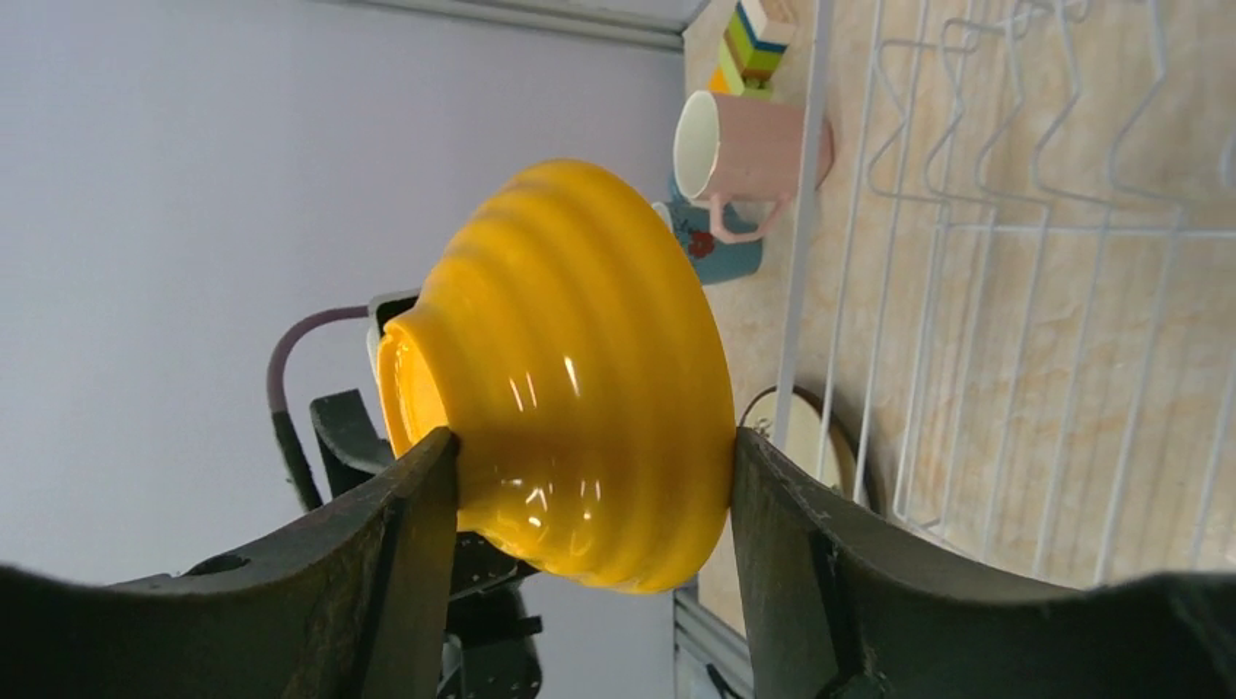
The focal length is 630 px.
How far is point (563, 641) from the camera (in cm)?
77.7
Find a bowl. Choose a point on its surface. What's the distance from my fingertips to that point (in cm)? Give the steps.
Where the fingertips would meet: at (601, 440), depth ≈ 14.9 cm
Bowl: at (569, 335), depth ≈ 13.1 cm
Ahead = object depth - fingertip depth = 13.1 - 14.9 = -1.8 cm
Right of the fingertips ≈ -0.6 cm
Down from the fingertips ≈ -2.4 cm
Distance = √(ahead² + right² + down²) = √((-1.8)² + (-0.6)² + (-2.4)²) = 3.1 cm
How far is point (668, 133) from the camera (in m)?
0.83
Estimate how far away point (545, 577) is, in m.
0.77
